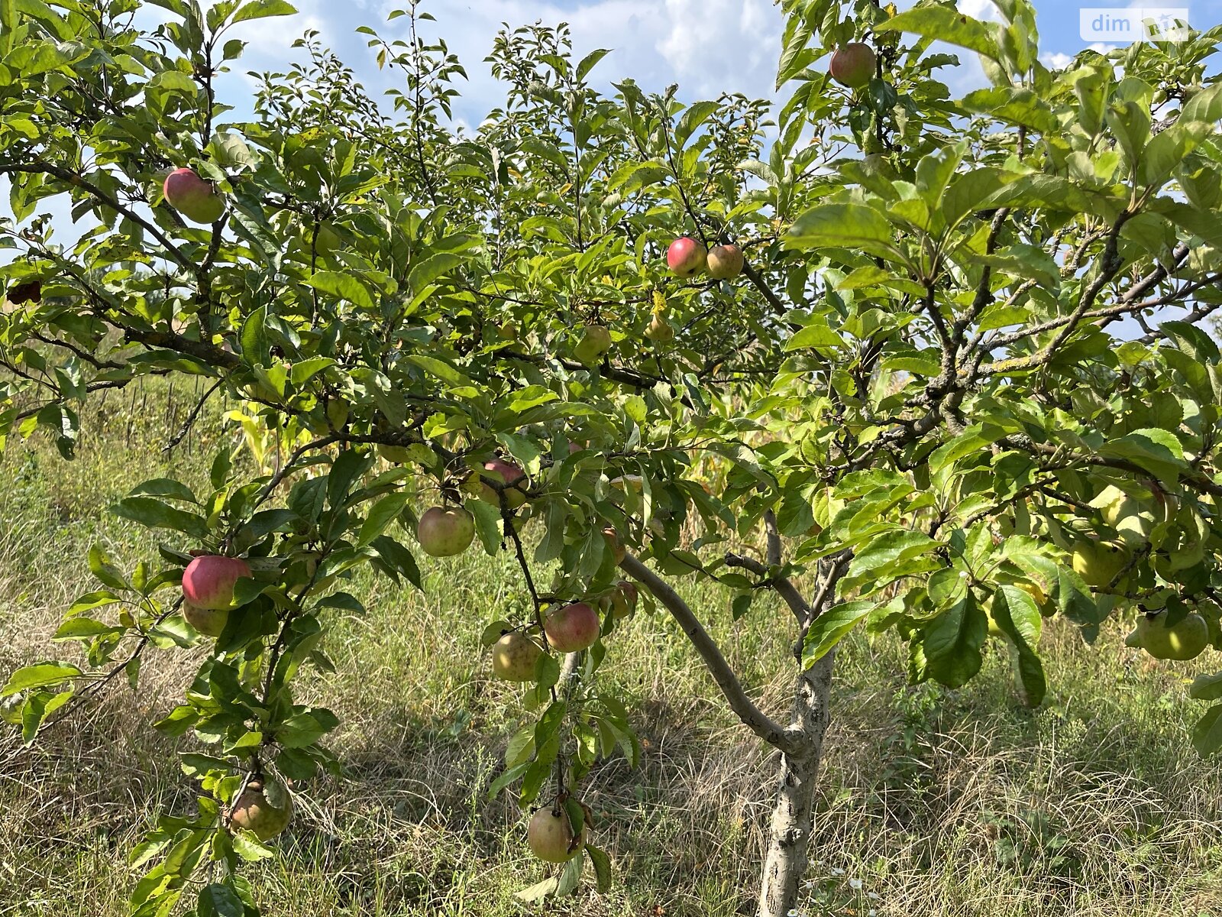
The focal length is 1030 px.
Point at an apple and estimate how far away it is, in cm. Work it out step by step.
Position in the image: (1171, 637)
Opposite edges: (1127, 637), (1209, 637)
Span in pixels = 1209 - 1127 = 82 px
True span ≈ 7.6 cm
Distance from the camera = focal length · true span / span in pixels = 1030 · 7.6 / 82 = 95.5 cm
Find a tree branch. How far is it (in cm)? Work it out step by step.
Position in the image: (710, 657)
Opposite edges: (629, 554), (783, 750)
Span in pixels = √((783 - 629)² + (750 - 554)²) = 249 px
True span ≈ 33.2 cm
Distance from the camera = focal length · true span / span in pixels = 1030 · 33.2 / 249 = 137.3 cm
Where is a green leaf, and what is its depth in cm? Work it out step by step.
Position in the image: (1022, 639)
Opposite edges: (1010, 586), (1038, 706)
Span in pixels = √((1038 - 1010)² + (706 - 586)²) = 123 px
True span ≈ 8.1 cm
Distance from the camera = focal length · true span / span in pixels = 1030 · 8.1 / 123 = 67.8 cm
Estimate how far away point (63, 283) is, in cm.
99.4
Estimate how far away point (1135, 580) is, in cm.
89.6
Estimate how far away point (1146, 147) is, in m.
0.632
